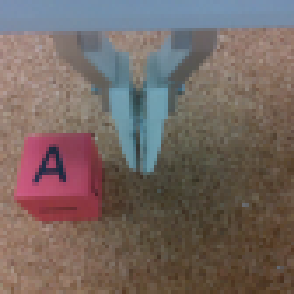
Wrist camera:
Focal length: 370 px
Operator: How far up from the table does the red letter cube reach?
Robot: The red letter cube stands 3.5 centimetres high.
